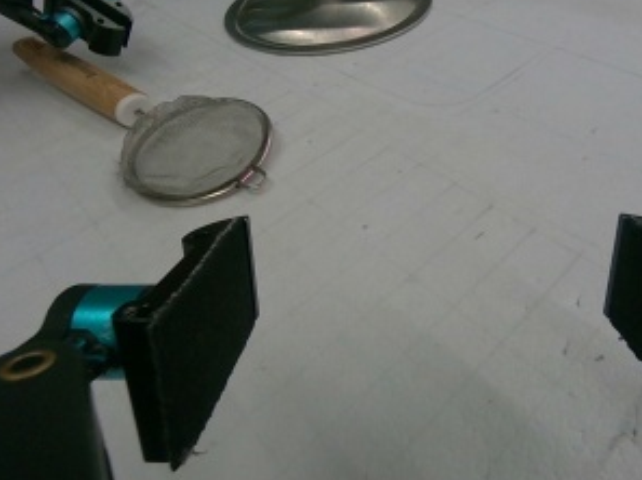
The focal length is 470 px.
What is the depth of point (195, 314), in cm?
7.3
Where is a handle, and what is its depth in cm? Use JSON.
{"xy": [85, 81], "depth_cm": 25.2}
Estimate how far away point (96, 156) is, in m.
0.231
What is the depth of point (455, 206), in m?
0.190
